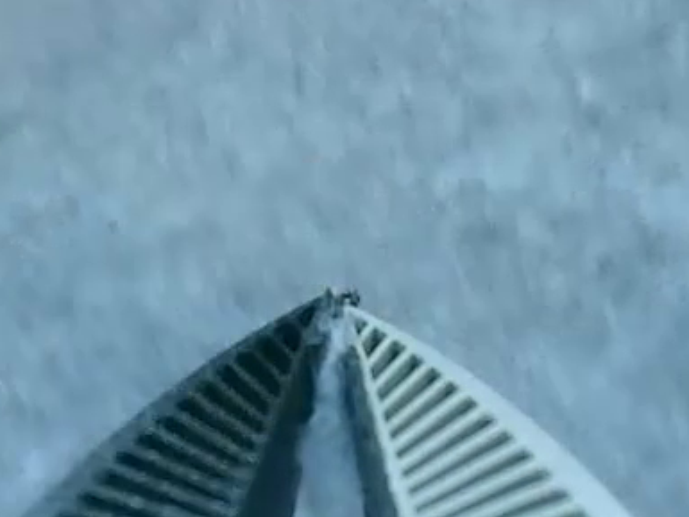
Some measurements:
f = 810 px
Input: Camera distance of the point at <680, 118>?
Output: 16.0 centimeters
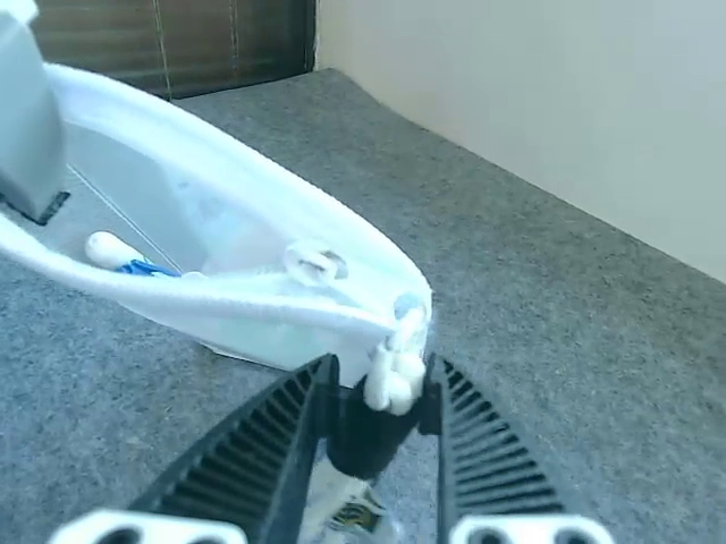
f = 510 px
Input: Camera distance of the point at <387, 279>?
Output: 11.3 centimeters
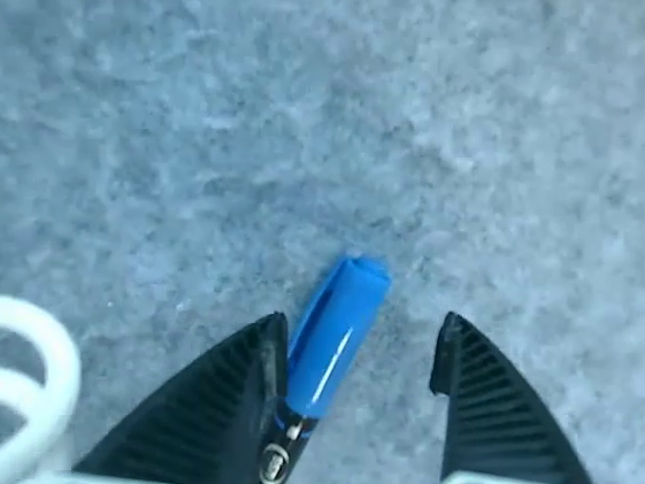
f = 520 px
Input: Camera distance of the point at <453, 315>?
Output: 12.9 centimeters
